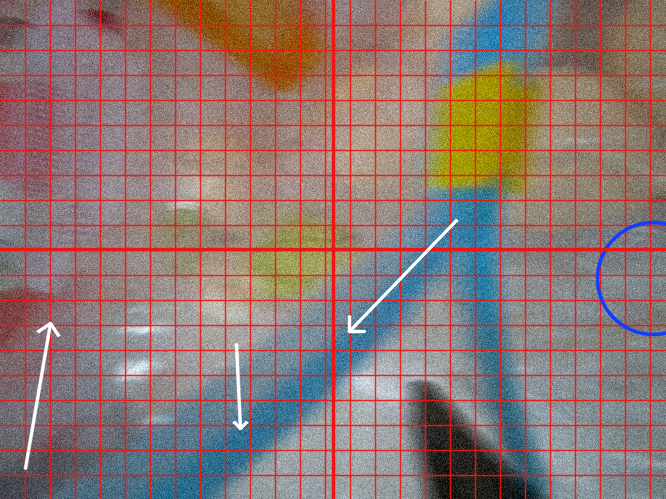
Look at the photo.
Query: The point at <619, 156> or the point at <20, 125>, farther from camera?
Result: the point at <20, 125>
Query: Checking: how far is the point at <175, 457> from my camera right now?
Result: around 3.0 inches
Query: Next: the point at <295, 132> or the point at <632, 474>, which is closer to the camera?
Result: the point at <632, 474>
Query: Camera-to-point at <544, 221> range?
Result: around 5.4 inches
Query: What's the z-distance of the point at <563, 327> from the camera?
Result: around 6.8 inches
